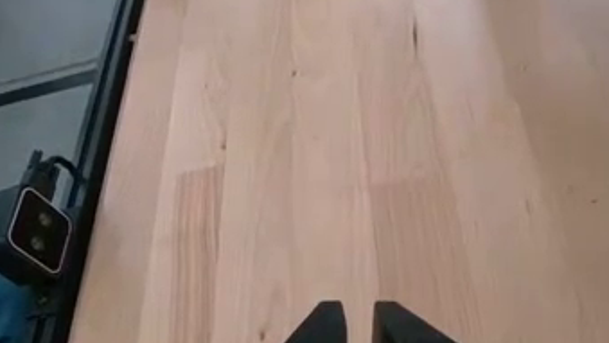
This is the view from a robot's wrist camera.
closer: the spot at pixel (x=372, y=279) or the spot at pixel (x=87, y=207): The spot at pixel (x=372, y=279)
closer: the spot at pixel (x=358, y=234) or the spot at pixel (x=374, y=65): The spot at pixel (x=358, y=234)
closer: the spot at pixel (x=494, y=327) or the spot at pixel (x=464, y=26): The spot at pixel (x=494, y=327)
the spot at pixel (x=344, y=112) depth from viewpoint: 39 centimeters
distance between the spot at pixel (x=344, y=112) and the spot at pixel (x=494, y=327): 18 centimeters
